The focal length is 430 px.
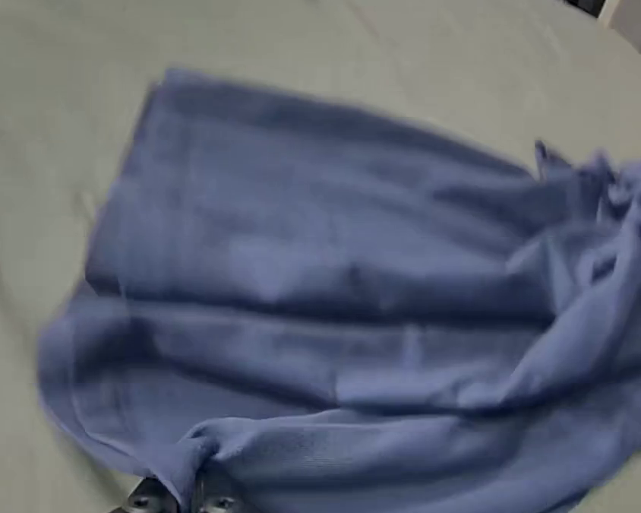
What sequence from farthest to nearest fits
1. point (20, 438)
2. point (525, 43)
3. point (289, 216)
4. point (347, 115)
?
1. point (525, 43)
2. point (347, 115)
3. point (289, 216)
4. point (20, 438)

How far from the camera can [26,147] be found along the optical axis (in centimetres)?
18.7

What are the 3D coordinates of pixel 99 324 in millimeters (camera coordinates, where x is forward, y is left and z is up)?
(137, 78, -24)

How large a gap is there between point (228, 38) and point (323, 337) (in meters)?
0.245

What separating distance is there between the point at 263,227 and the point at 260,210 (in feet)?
0.034

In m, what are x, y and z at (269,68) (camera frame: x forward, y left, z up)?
(0.282, 0.029, 0.129)

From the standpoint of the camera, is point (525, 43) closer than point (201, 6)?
No

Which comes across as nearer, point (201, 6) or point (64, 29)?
point (64, 29)

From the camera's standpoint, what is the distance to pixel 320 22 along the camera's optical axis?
14.01 inches

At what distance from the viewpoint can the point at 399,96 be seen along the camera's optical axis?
30.4cm

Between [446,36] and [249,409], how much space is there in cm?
43.1

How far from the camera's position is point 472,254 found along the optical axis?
8.32 inches

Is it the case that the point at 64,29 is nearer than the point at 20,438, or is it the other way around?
the point at 20,438

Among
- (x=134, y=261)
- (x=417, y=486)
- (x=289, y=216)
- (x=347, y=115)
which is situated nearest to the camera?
(x=417, y=486)

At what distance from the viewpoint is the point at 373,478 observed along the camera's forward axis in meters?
0.136

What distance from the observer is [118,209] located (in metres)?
0.177

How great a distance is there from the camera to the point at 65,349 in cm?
13.0

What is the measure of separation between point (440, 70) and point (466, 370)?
281 mm

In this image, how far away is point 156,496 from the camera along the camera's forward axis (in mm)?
82

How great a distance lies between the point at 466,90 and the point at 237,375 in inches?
12.31

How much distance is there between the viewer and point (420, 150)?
25.5cm

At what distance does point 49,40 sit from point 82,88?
0.274 feet

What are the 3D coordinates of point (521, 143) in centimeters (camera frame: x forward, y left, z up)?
(32.3, -16.4, 8.8)
